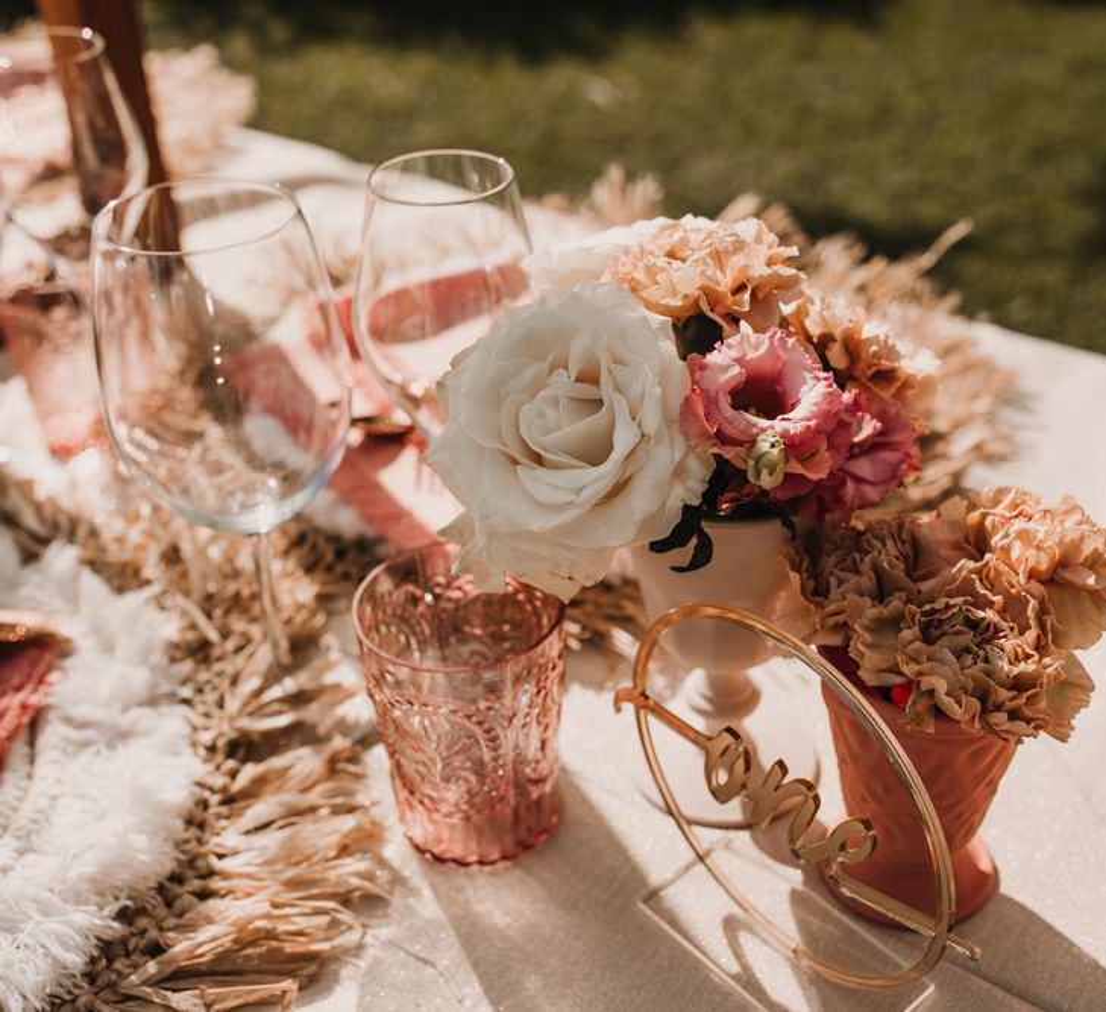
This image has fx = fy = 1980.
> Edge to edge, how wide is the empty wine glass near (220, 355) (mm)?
That'd be about 90 millimeters.
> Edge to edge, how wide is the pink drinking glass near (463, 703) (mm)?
That'd be about 67 millimeters.
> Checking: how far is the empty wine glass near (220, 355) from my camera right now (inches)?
Depth: 28.6 inches.
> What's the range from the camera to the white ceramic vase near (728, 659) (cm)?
Close to 69.6 centimeters.
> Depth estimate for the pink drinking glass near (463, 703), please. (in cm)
The depth is 67.9 centimeters.
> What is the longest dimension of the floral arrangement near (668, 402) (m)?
0.157 meters.
